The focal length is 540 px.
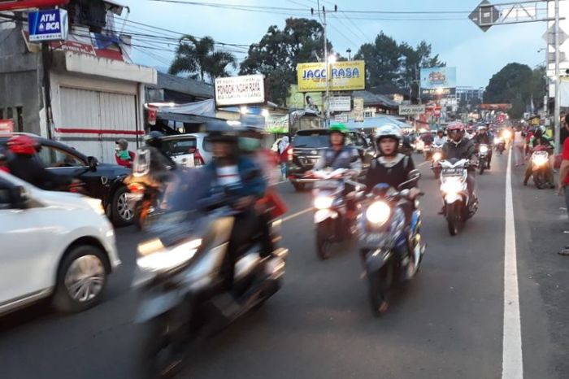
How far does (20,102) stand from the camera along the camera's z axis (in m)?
15.4

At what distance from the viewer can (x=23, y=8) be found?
521 inches

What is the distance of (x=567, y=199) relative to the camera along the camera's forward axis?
7078mm

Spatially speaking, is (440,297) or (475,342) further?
(440,297)

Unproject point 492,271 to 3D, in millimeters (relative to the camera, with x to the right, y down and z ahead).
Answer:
(2467, 967, 6410)

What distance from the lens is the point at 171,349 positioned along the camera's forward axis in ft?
11.7

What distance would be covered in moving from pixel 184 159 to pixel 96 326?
25.1ft

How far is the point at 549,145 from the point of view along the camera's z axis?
14789mm

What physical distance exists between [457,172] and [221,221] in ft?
17.9

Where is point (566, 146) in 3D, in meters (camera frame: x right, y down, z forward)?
(3.53, -0.53, 6.77)

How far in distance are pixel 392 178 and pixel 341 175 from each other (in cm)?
156

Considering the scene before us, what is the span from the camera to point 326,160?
780 centimetres

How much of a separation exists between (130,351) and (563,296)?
416 cm

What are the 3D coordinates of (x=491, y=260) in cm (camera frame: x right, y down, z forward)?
(264, 91, 692)

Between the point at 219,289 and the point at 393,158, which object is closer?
the point at 219,289

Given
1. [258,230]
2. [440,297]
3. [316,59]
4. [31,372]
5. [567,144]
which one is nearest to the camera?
[31,372]

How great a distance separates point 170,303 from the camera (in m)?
3.47

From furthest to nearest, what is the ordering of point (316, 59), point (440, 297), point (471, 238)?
point (316, 59) > point (471, 238) > point (440, 297)

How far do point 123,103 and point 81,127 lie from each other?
2299 millimetres

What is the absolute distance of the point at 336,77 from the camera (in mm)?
47906

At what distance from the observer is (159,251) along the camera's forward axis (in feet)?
12.0

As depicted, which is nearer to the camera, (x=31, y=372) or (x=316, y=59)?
(x=31, y=372)

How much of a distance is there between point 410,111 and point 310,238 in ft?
205
